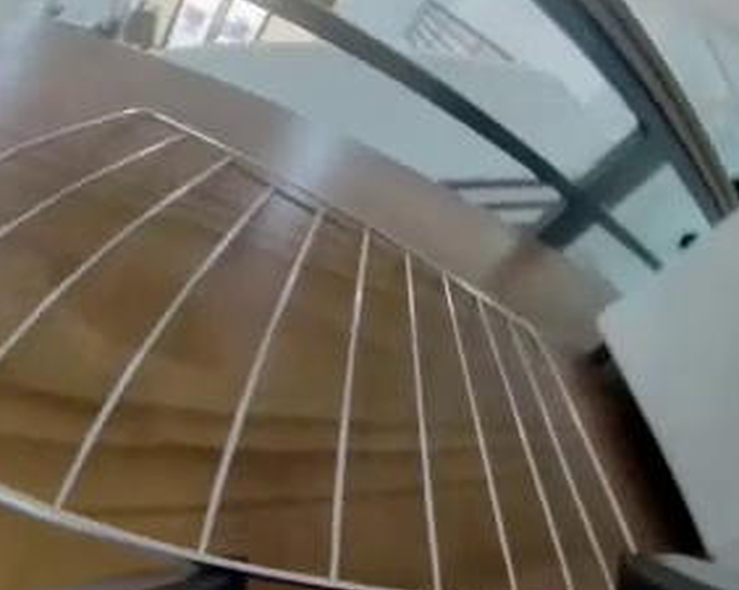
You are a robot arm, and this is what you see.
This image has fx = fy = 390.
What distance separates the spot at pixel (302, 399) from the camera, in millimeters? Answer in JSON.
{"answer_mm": 156}
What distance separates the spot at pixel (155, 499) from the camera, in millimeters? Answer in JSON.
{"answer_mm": 105}
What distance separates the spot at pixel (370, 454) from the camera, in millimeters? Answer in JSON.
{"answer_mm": 154}
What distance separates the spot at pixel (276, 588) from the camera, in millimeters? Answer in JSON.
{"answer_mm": 102}
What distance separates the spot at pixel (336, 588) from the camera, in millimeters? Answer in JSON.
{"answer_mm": 110}
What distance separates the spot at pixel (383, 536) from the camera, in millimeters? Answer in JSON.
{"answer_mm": 131}
